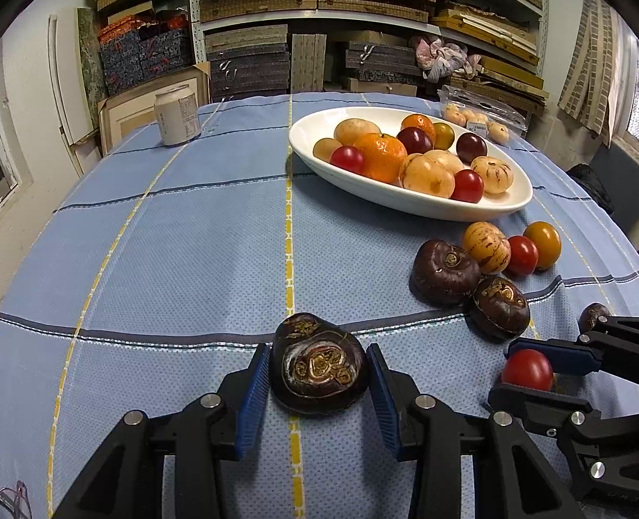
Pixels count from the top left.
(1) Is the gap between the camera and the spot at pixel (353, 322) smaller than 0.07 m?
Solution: no
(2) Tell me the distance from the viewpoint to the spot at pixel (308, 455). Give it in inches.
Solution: about 4 in
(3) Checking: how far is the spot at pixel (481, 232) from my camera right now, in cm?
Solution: about 15 cm
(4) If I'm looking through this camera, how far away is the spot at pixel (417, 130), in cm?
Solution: about 23 cm
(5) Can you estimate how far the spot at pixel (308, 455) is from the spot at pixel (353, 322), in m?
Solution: about 0.07 m
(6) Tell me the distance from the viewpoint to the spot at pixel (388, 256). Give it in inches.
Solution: about 7 in
